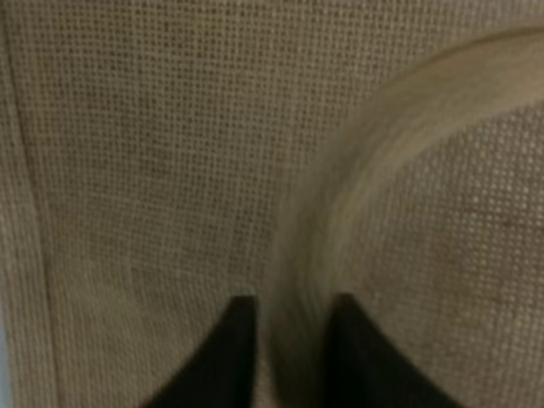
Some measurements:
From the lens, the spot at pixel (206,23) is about 15.1 cm away.
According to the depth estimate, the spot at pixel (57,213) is 16.9 cm from the camera.
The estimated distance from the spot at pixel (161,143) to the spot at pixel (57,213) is 4.3 cm.
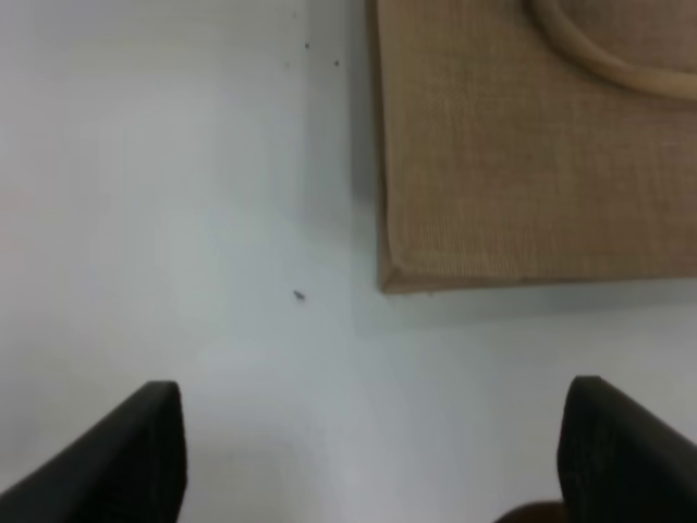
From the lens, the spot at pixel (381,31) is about 38.1 cm away.
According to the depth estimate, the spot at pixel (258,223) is 41.3 cm from the camera.
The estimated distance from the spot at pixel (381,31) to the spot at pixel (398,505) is 26.8 cm.
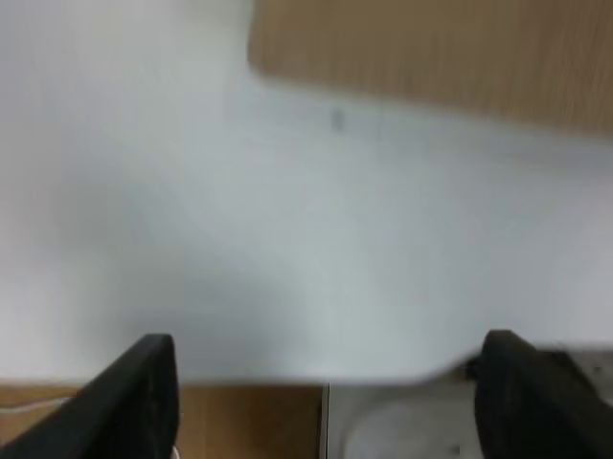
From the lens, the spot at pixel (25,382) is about 36.8 cm away.
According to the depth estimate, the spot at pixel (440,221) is 33.5 cm from the camera.
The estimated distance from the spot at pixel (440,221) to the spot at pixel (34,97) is 23.4 cm.
